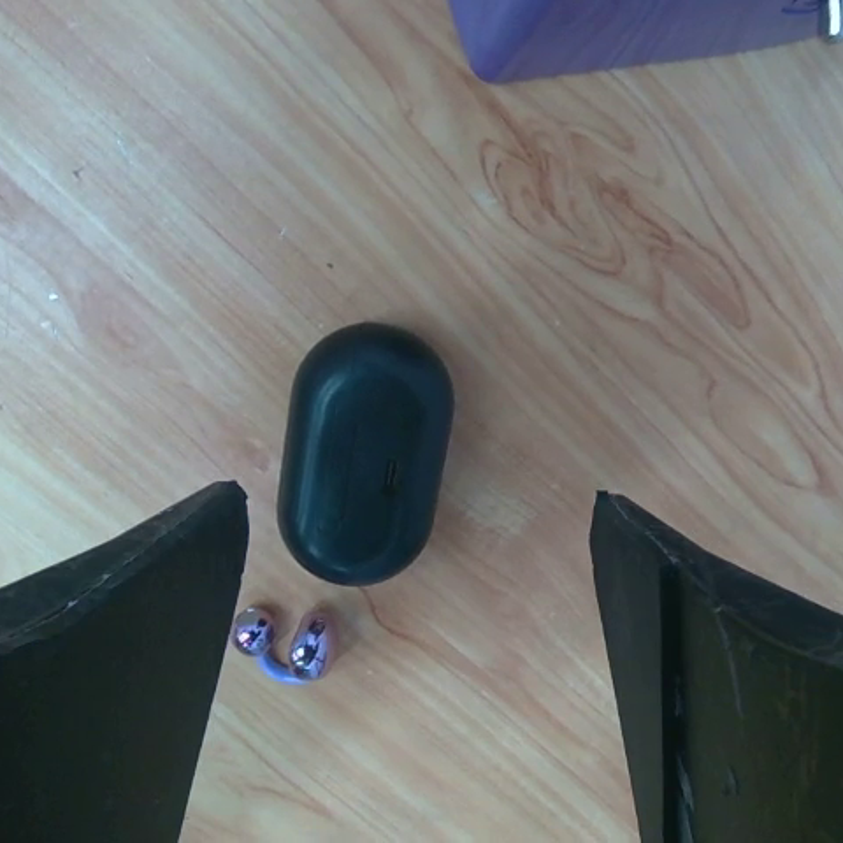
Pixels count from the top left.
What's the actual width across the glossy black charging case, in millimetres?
38 mm
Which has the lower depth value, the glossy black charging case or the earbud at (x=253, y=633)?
The glossy black charging case
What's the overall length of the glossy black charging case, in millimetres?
64 mm
